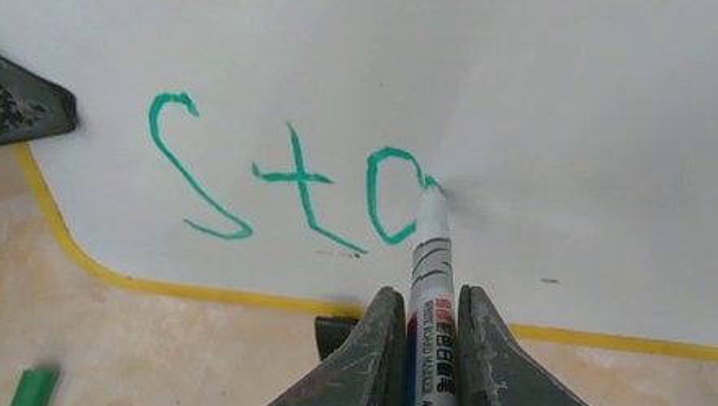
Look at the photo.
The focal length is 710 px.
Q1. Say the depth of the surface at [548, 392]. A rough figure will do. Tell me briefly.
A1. 9 cm.

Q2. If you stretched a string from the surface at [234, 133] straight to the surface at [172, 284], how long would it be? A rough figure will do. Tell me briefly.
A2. Around 8 cm, point to point.

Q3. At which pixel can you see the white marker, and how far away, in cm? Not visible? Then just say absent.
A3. [430, 331], 13 cm

